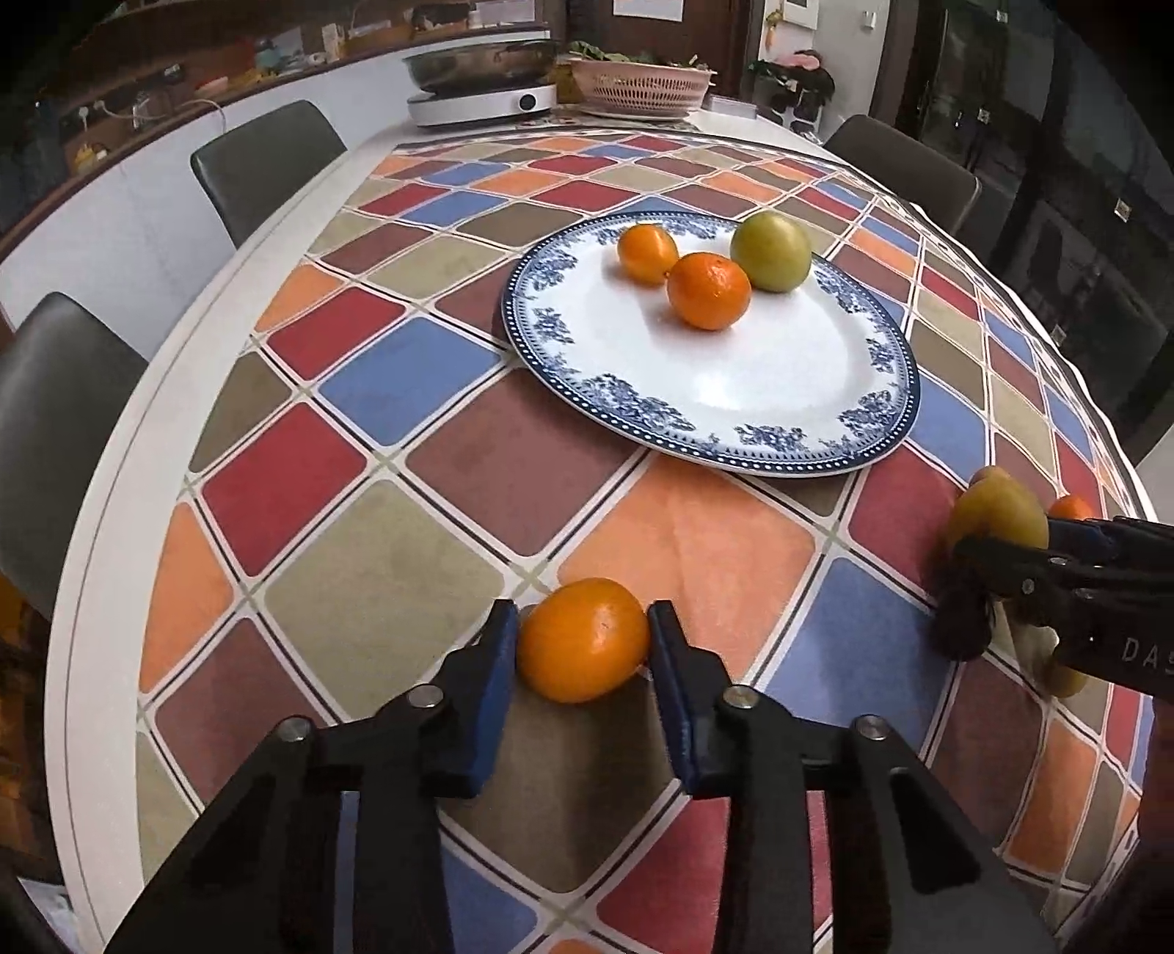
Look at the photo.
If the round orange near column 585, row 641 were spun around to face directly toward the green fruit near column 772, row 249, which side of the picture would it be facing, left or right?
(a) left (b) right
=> b
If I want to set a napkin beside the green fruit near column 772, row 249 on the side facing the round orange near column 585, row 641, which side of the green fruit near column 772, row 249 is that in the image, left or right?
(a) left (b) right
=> a
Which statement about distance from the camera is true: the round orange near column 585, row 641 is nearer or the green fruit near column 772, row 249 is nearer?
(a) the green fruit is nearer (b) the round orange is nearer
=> b
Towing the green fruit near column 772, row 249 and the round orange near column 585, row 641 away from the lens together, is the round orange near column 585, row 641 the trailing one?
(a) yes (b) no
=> a
